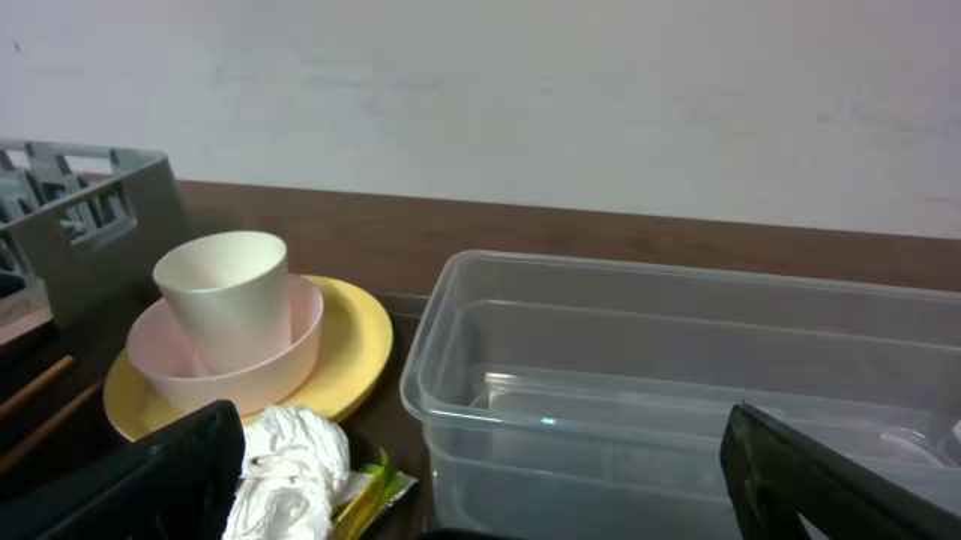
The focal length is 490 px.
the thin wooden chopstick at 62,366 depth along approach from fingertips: 8 inches
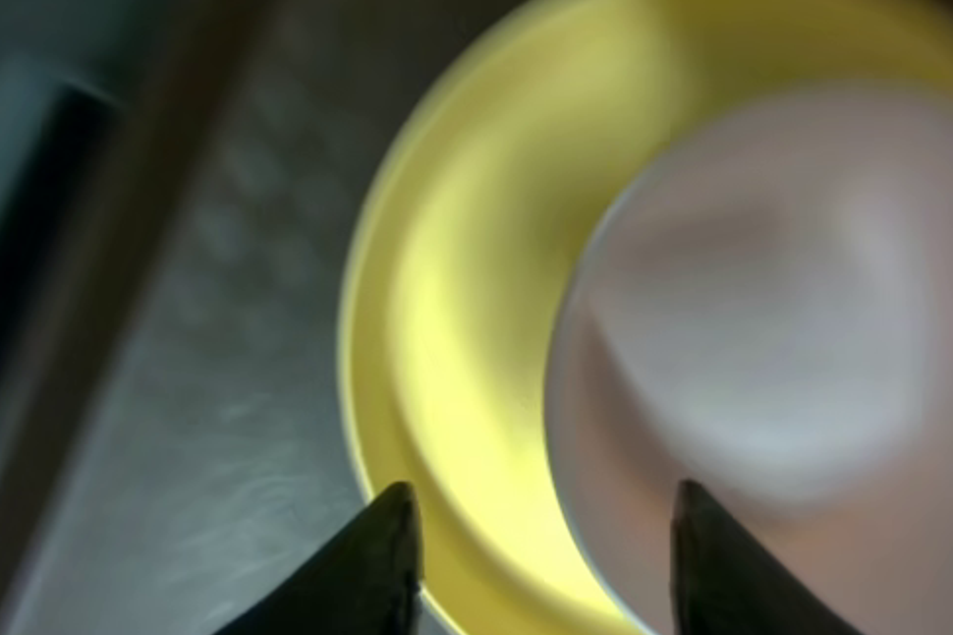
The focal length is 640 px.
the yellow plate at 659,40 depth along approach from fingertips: 4 inches
